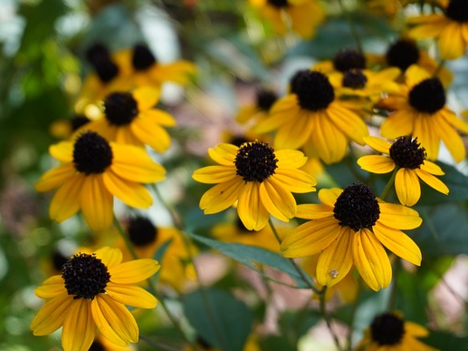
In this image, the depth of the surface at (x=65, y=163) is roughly 0.38 m.
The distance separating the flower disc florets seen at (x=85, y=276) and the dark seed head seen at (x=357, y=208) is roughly 0.09 m.
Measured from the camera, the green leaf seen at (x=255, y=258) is 0.33 m away.
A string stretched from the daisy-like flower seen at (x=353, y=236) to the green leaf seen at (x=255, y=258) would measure 0.03 m.
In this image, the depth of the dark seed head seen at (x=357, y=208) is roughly 0.31 m.
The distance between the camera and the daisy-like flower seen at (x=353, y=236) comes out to 0.31 m.
